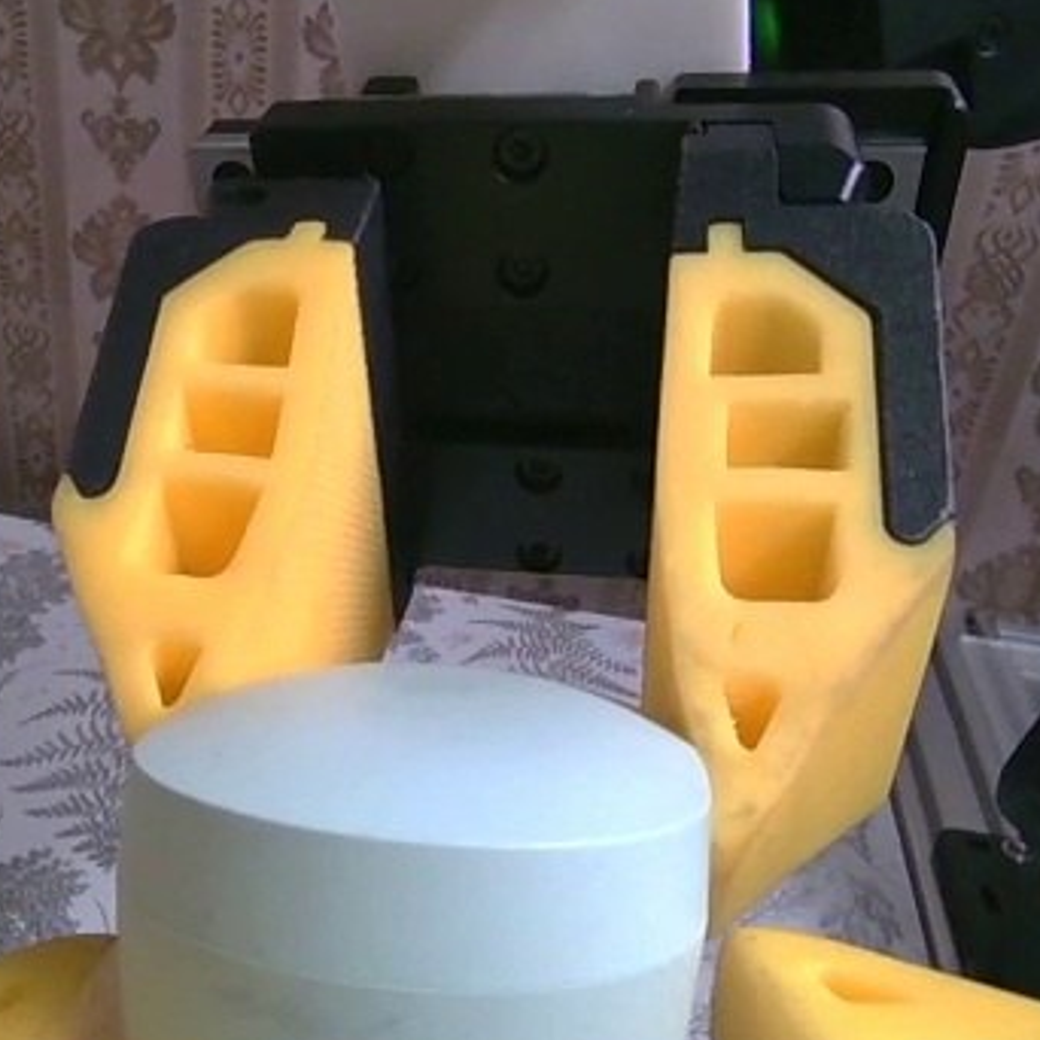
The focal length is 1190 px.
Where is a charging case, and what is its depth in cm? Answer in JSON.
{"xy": [415, 886], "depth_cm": 6.2}
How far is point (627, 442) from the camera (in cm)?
16.1
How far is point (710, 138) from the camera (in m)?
0.130
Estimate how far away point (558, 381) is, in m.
0.157
